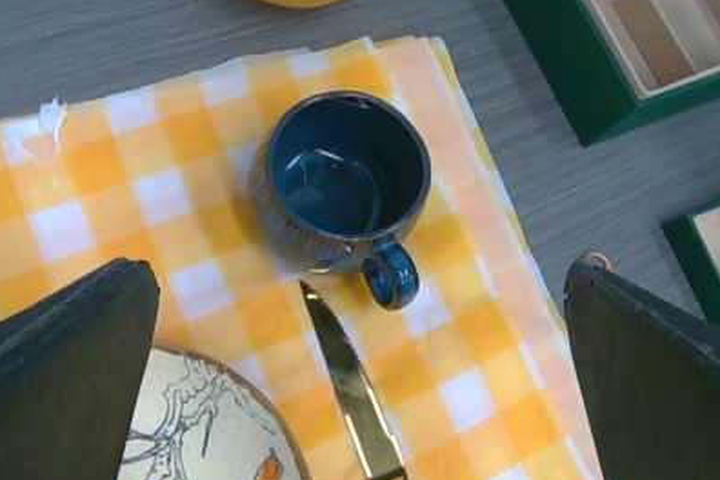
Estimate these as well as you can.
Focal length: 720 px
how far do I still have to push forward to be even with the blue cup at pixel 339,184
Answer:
Roughly 6.5 in.
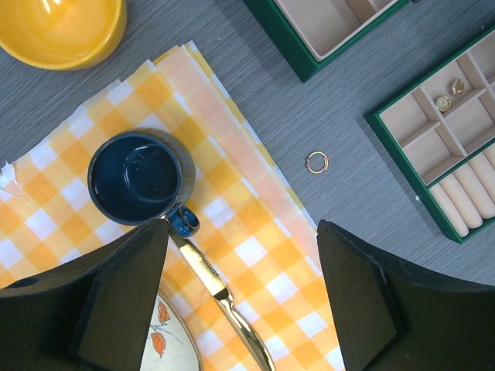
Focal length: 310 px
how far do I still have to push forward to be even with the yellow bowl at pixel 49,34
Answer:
Roughly 7.7 in.
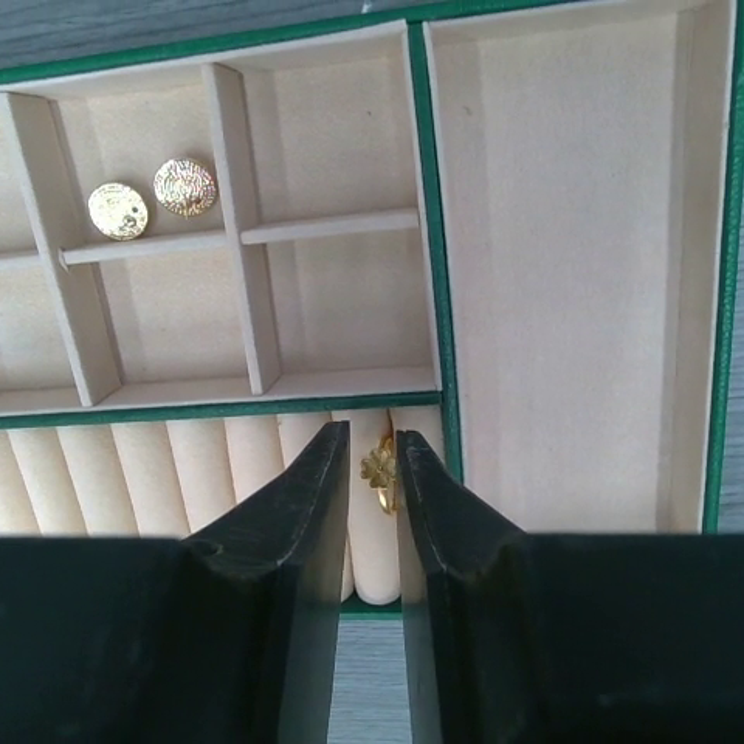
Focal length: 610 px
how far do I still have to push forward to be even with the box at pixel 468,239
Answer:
Roughly 1.7 in.
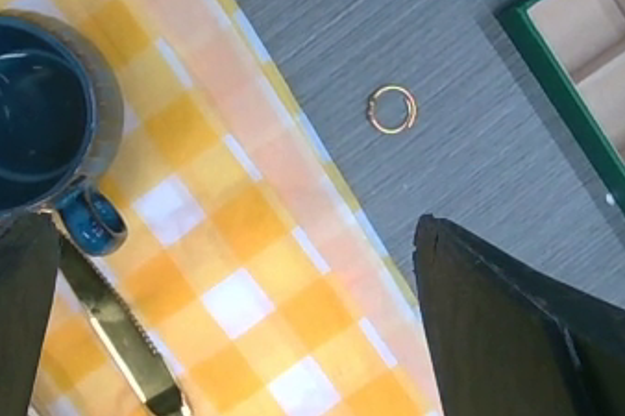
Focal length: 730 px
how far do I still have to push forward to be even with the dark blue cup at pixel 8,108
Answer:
Roughly 5.3 in.
